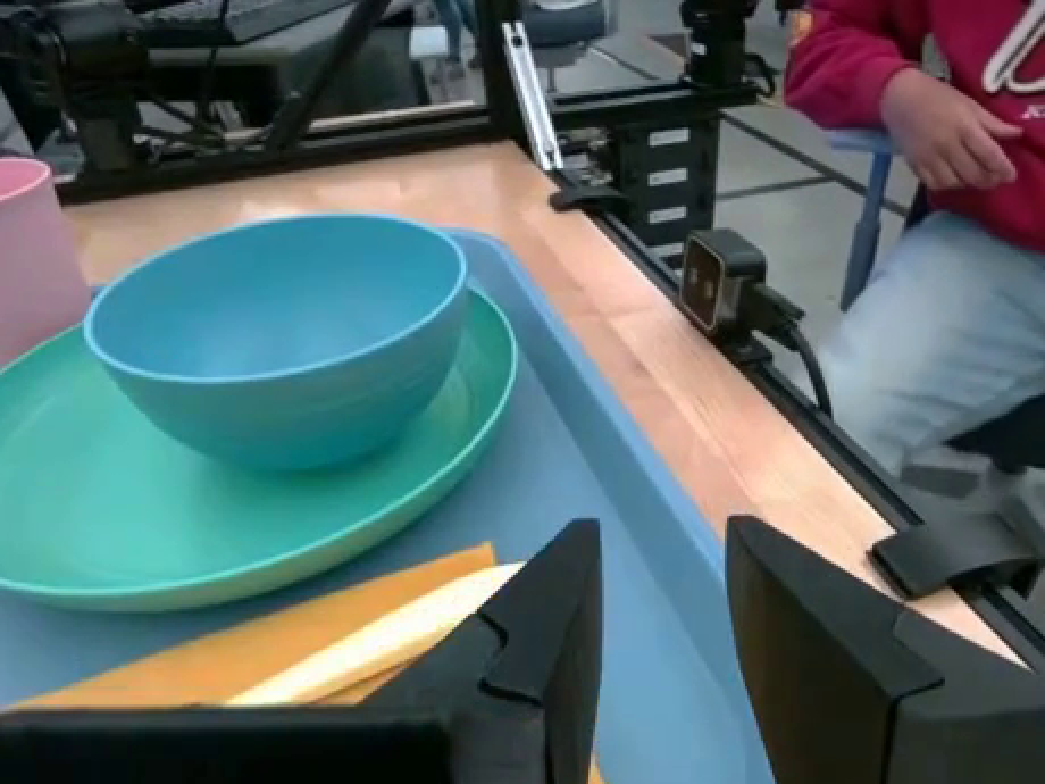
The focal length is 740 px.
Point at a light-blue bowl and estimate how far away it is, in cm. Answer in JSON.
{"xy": [276, 335], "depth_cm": 36.7}
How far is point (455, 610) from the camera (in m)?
0.24
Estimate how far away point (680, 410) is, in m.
0.36
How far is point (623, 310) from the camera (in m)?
0.45
